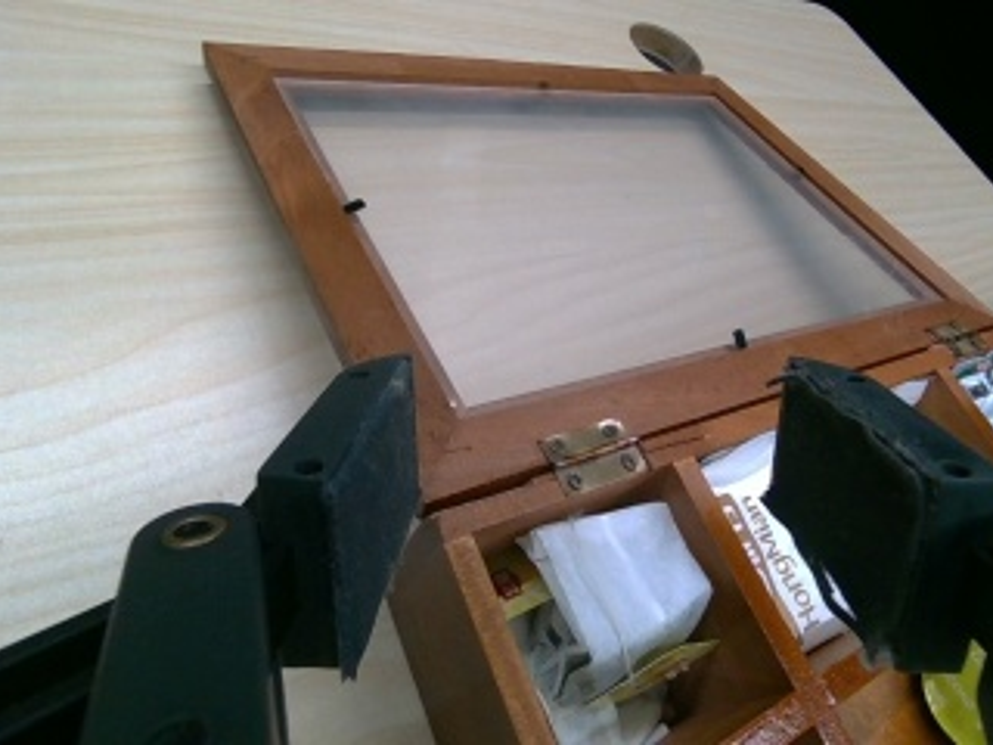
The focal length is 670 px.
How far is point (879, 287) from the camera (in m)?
0.306
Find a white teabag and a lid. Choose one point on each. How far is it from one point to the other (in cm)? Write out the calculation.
White teabag: at (619, 566), depth ≈ 15.0 cm
Lid: at (578, 237), depth ≈ 27.6 cm
Gap across the image ≈ 9.8 cm
Depth gap = 27.6 - 15.0 = 12.6 cm
Total distance = √(gap across the image² + depth gap²) = √(9.8² + 12.6²) = 16.0 cm
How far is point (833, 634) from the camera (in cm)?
17.8
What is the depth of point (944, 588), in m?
0.071
